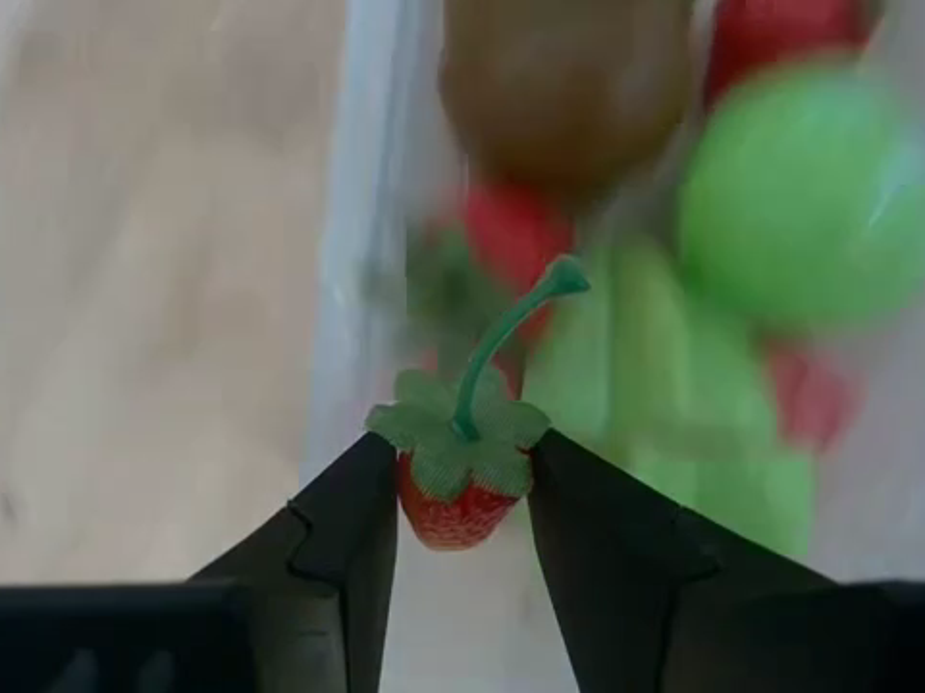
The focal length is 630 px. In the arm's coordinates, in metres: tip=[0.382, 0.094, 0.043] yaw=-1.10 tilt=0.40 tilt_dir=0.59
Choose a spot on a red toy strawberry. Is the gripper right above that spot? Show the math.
Red toy strawberry: at (459, 430)
Where the gripper would land: (469, 461)
Error right in the image ≈ -0.002 m
Error up in the image ≈ 0.007 m
Image right, in the arm's axes = (cos(yaw), sin(yaw)) = (cos(-1.10), sin(-1.10)) = (0.454, -0.891)
Image up, in the arm's axes = (-sin(yaw), cos(yaw)) = (0.891, 0.454)
Move = error right × image right + error up × image up = -0.002 × (0.454, -0.891) + 0.007 × (0.891, 0.454) = (0.005, 0.005) m
Goal = tip + move = (0.382, 0.094) + (0.005, 0.005) = (0.387, 0.099) m
Length of the move = √(0.005² + 0.005²) = 0.007 m
Lined up (within 0.02 m)? 0.007 < 0.02, so yes
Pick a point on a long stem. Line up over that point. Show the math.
Long stem: at (563, 282)
Where the gripper would land: (469, 461)
Error right in the image ≈ 0.019 m
Error up in the image ≈ 0.033 m
Image right, in the arm's axes = (cos(yaw), sin(yaw)) = (cos(-1.10), sin(-1.10)) = (0.454, -0.891)
Image up, in the arm's axes = (-sin(yaw), cos(yaw)) = (0.891, 0.454)
Move = error right × image right + error up × image up = 0.019 × (0.454, -0.891) + 0.033 × (0.891, 0.454) = (0.038, -0.002) m
Goal = tip + move = (0.382, 0.094) + (0.038, -0.002) = (0.420, 0.092) m
Length of the move = √(0.038² + (-0.002)²) = 0.038 m
Lined up to begin with (within 0.02 m)? 0.038 ≥ 0.02, so no
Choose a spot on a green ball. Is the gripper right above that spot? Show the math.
Green ball: at (812, 214)
Where the gripper would land: (469, 461)
Error right in the image ≈ 0.060 m
Error up in the image ≈ 0.043 m
Image right, in the arm's axes = (cos(yaw), sin(yaw)) = (cos(-1.10), sin(-1.10)) = (0.454, -0.891)
Image up, in the arm's axes = (-sin(yaw), cos(yaw)) = (0.891, 0.454)
Move = error right × image right + error up × image up = 0.060 × (0.454, -0.891) + 0.043 × (0.891, 0.454) = (0.066, -0.034) m
Goal = tip + move = (0.382, 0.094) + (0.066, -0.034) = (0.448, 0.060) m
Length of the move = √(0.066² + (-0.034)²) = 0.074 m
Lined up (within 0.02 m)? 0.074 ≥ 0.02, so no
